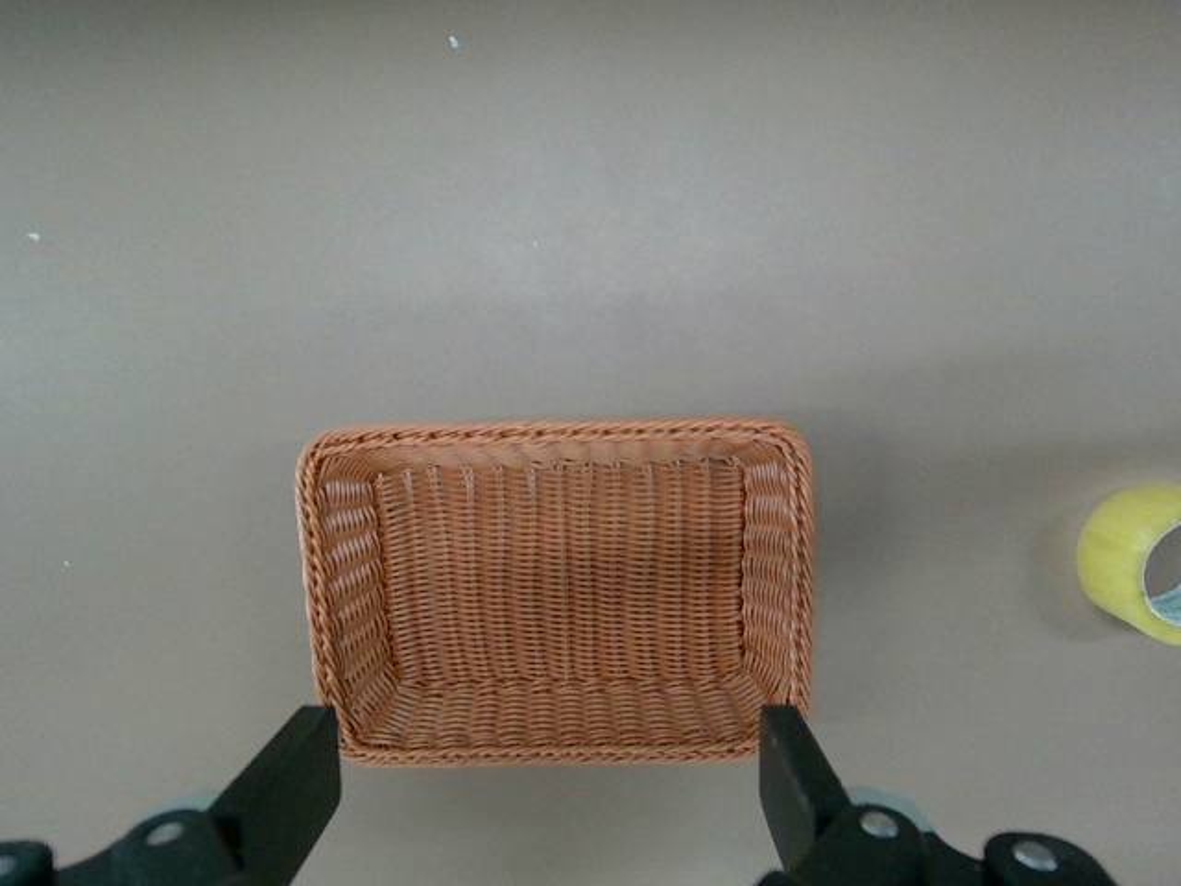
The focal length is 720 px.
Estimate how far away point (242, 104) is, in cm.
49.6
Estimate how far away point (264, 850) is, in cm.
11.8
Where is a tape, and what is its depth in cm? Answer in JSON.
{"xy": [1126, 530], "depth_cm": 50.3}
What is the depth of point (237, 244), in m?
0.511
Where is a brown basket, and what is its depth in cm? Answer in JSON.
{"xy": [539, 591], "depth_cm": 54.1}
